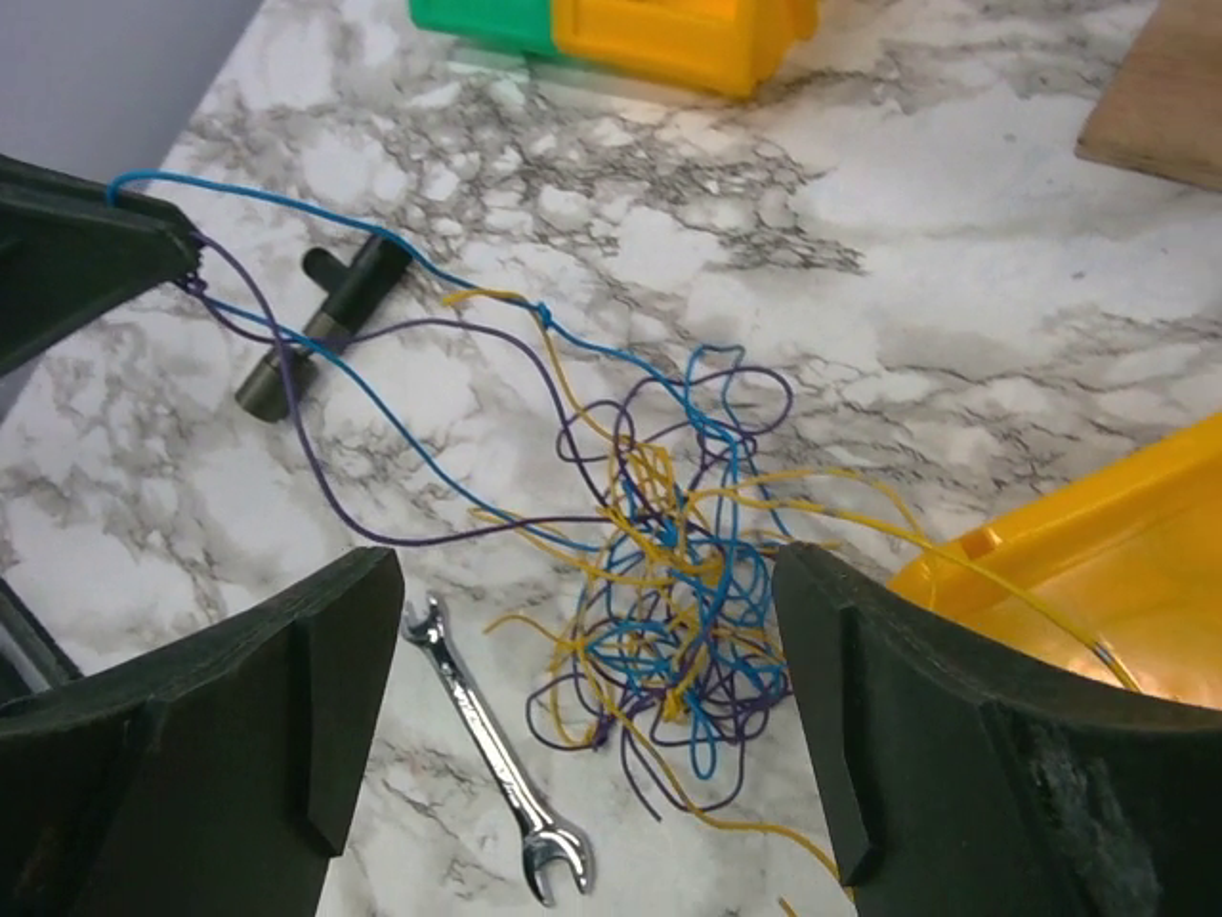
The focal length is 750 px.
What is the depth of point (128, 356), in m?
0.52
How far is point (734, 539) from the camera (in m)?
0.31
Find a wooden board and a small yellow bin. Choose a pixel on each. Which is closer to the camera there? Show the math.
Wooden board: pixel (1156, 123), depth ≈ 27.9 cm
Small yellow bin: pixel (722, 46), depth ≈ 33.7 cm
Comparison: 27.9 < 33.7
Closer to the camera: wooden board
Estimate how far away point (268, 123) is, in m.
0.54
